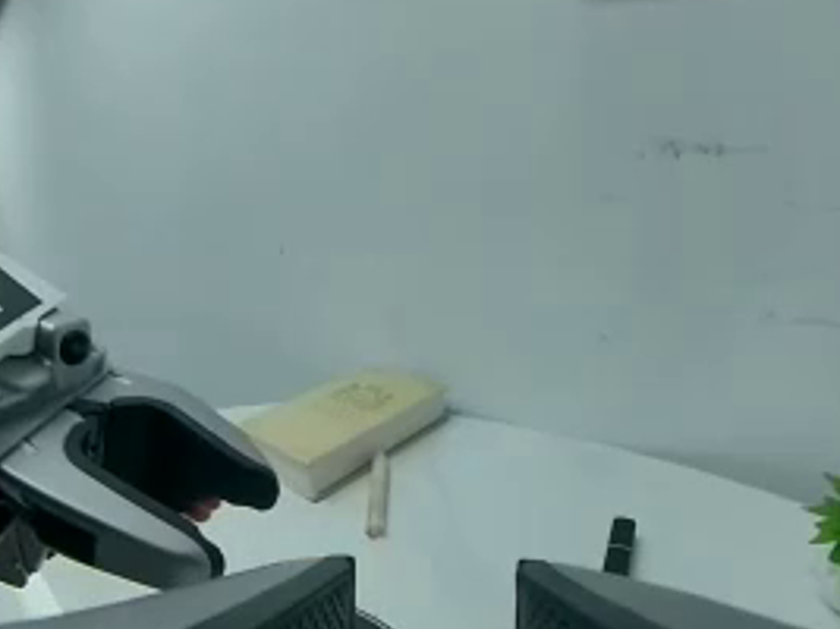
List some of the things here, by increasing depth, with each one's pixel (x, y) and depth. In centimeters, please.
small black object: [621, 539], 35.0 cm
beige book: [313, 441], 48.8 cm

